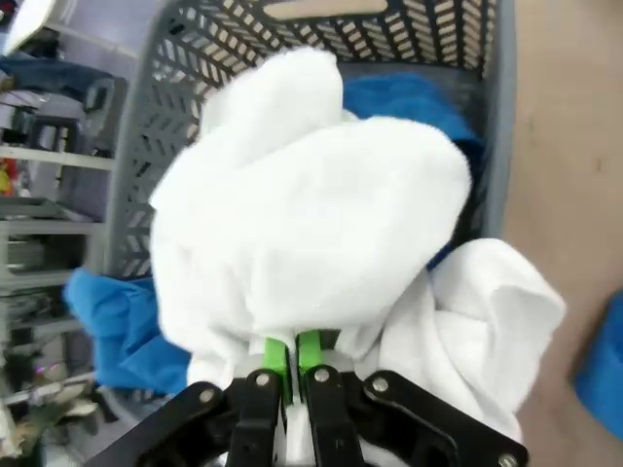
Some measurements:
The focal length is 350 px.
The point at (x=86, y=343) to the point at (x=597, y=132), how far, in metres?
2.608 m
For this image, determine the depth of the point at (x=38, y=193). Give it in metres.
2.417 m
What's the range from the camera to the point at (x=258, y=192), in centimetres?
13.3 cm
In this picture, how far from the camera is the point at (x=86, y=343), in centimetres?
198.0 cm
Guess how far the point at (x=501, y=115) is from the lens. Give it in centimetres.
10.9 cm
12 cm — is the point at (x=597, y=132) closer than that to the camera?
No
